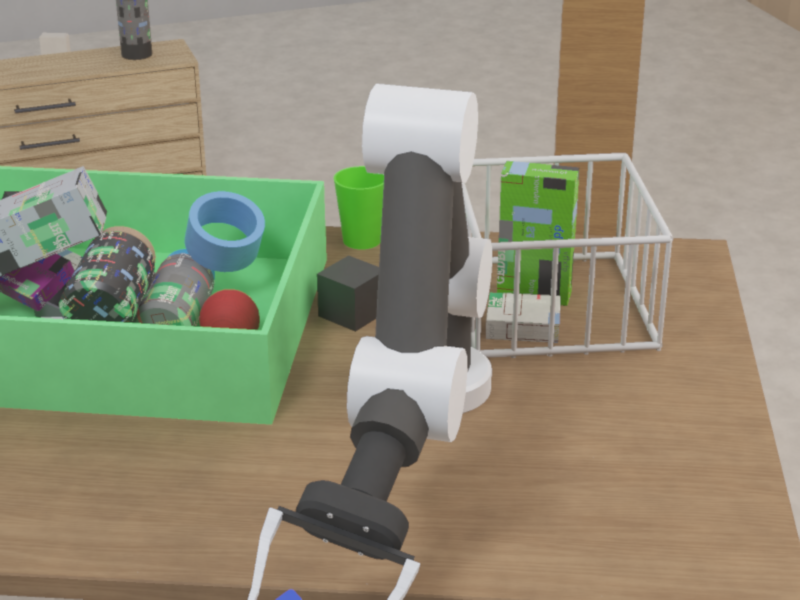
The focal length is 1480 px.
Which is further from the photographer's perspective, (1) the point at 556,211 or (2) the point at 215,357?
(1) the point at 556,211

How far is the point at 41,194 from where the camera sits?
1.811m

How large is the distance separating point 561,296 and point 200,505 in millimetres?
595

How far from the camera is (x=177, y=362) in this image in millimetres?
1664

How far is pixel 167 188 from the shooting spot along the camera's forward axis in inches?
78.75

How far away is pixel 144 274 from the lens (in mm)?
1788

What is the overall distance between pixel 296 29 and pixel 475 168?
1.303m

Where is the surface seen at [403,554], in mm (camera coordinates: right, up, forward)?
(3, -225, 1305)

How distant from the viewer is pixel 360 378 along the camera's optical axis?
1.391 metres

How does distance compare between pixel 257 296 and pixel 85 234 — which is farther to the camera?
pixel 257 296

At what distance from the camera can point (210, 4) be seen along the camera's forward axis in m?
5.261

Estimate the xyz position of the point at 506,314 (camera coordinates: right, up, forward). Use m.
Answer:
(0.133, -0.018, 1.851)

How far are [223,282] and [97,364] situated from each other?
33.2 cm

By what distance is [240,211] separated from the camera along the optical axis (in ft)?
6.272

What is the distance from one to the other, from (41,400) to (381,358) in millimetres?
510

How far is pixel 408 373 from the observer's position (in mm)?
1384

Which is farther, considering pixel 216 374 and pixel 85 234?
pixel 85 234

